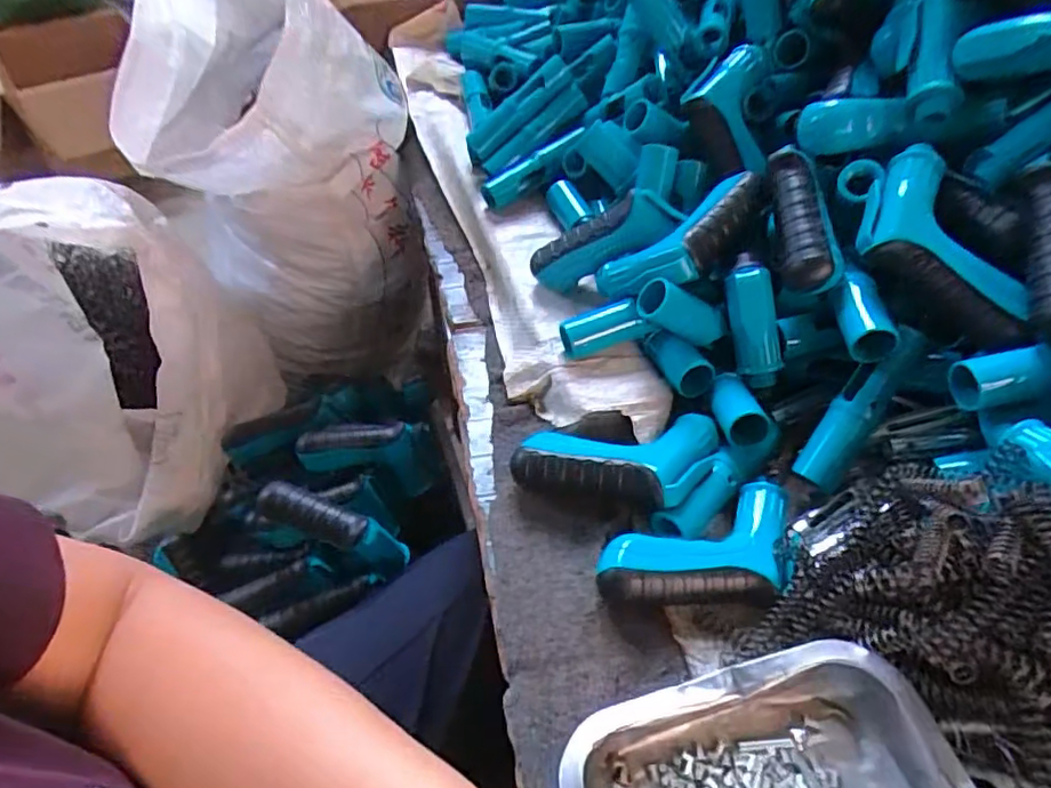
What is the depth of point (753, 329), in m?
0.454
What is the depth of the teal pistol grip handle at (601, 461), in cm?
44.6
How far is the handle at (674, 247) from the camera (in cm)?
48.7
